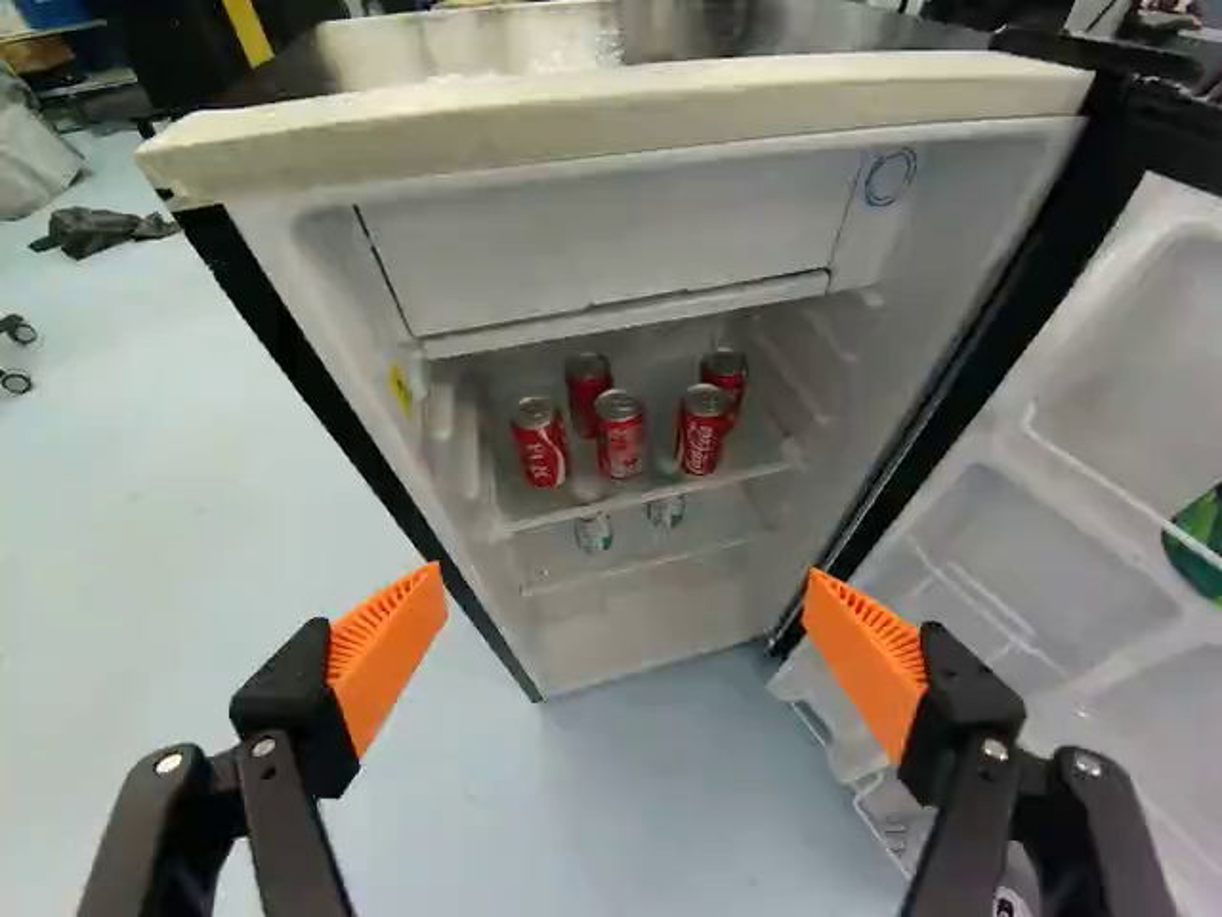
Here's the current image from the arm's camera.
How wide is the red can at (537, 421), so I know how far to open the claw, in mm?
around 52 mm
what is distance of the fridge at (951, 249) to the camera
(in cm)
around 32.2 cm
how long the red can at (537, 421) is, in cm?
around 10.6 cm
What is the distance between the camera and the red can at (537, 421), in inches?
around 19.3 in
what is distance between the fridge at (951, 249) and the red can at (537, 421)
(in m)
around 0.384 m
